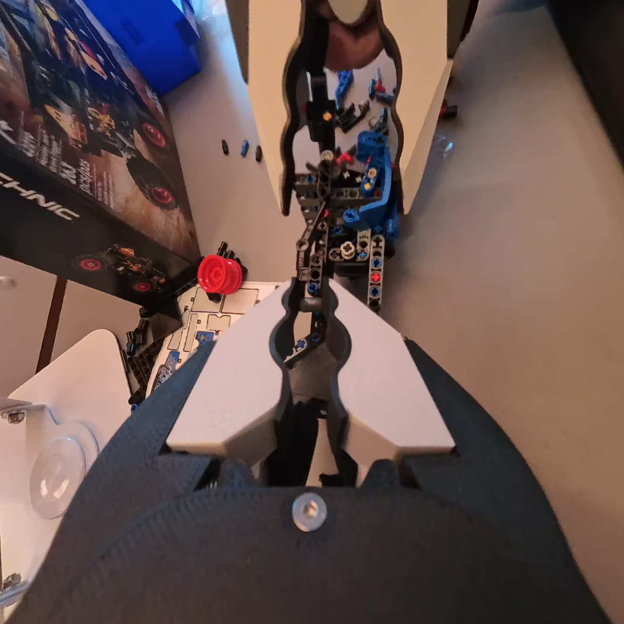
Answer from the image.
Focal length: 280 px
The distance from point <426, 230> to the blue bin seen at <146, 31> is 36.6 cm.
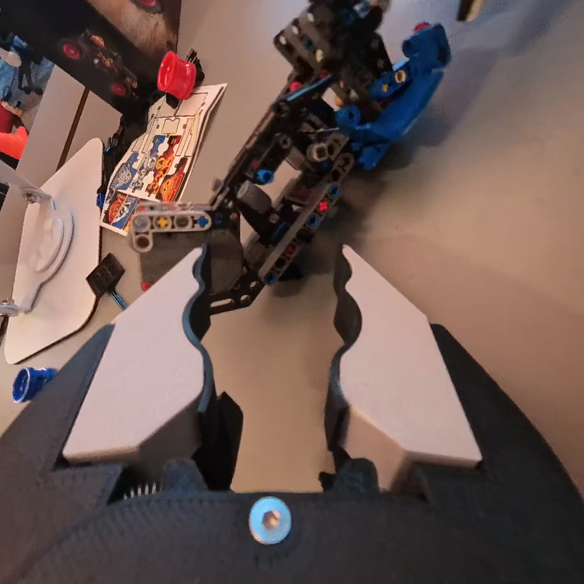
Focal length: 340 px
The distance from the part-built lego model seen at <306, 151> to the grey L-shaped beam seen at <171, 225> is 6.5 cm.
